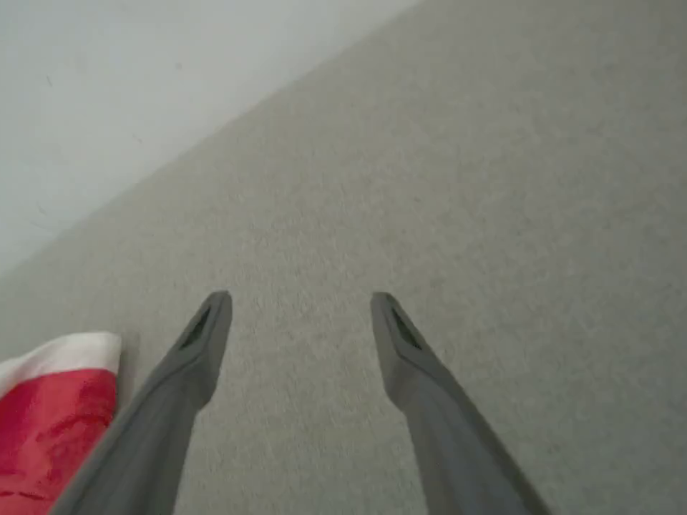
Query: Looking at this photo, what's the depth of the surface at (427,64) in mm?
Result: 294 mm.
Query: is the surface at (133,155) behind the surface at (114,85) depth-wise
Return a boolean.
Result: True
Query: How far into the scene is the surface at (504,277), counting from the camera in mm?
Result: 185 mm.
Query: If I'm looking through this camera, how far away is the surface at (66,224) in mm?
Result: 589 mm.
Query: Estimate the distance between the camera and the surface at (656,64). Report lengths in mm.
Result: 215 mm.
Query: How far is the surface at (353,204) from me, looking through this camera in mm?
Result: 239 mm.
Query: In three-dimensional space, how far apart are the surface at (427,64) and the surface at (66,224) in mm?
Result: 654 mm.
